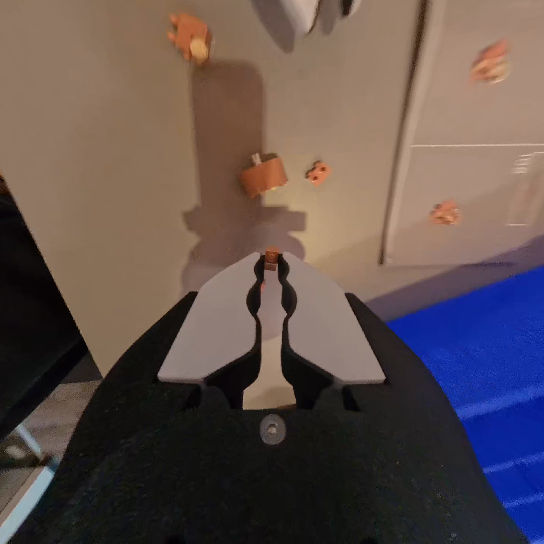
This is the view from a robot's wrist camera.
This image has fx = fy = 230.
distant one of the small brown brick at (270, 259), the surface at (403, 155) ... The surface at (403, 155).
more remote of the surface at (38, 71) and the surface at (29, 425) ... The surface at (29, 425).
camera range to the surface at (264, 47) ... 14.6 centimeters.
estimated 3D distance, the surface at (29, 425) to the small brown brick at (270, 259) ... 226.9 centimeters.
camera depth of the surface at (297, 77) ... 15.3 centimeters.
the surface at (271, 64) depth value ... 15.0 centimeters.
